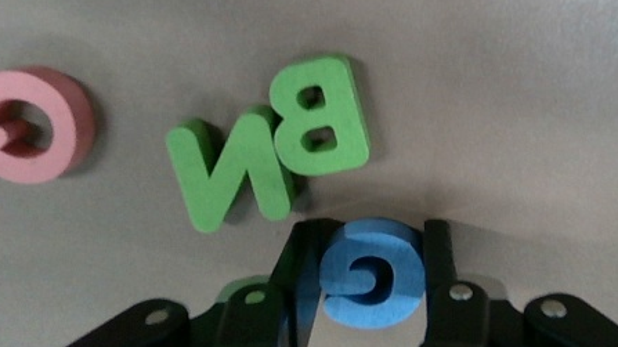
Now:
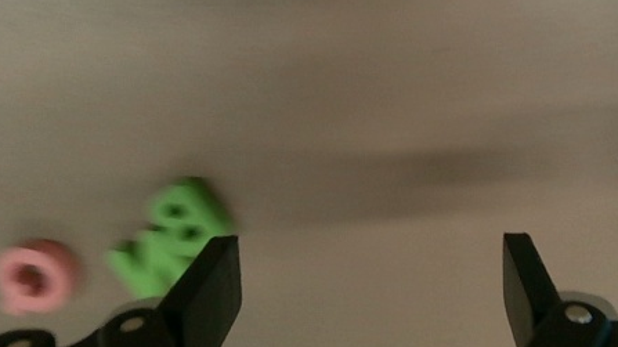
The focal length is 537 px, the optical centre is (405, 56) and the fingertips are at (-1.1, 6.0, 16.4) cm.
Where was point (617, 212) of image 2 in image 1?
out of view
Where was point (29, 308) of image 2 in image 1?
[1, 171]
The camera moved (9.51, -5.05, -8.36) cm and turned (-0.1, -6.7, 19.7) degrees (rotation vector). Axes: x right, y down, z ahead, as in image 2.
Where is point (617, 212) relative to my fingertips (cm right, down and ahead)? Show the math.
In image 1: out of view, so can't triangulate
Depth ~ 21.7 cm
Right of the camera = (x - centre x) * depth / focal length = (617 - 405) * 21.7 / 537 = 8.6 cm
Down from the camera = (y - centre y) * depth / focal length = (212 - 56) * 21.7 / 537 = 6.3 cm
From the fingertips = (right, down, depth) - fingertips = (8.6, 6.3, 21.7) - (-1.1, 6.0, 16.4) = (9.7, 0.3, 5.3) cm
Is that point where the fingertips would close? no
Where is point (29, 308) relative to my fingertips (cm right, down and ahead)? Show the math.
In image 1: (1, 171)
Lens distortion: small
With the camera's turn undone = (1, 171) rotated by (0.1, 6.7, -19.7) degrees = (147, 272)
Disparity in x = 147 - 29 = 118 px
Pixels from centre = 147 - 405 = -258 px
Depth = (focal length * move right - pixels from centre * move ahead) / disparity = (537 * 9.51 - (-258) * (-8.36)) / 118 = (5106.87 - 2156.88) / 118 = 2949.99 / 118 = 25.0 cm
Right of the camera ~ -17.7 cm
Down from the camera ~ 11.9 cm
From the fingertips = (right, down, depth) - fingertips = (-17.7, 11.9, 25.0) - (-1.1, 6.0, 16.4) = (-16.6, 5.9, 8.6) cm
Is that point where the fingertips would close? no
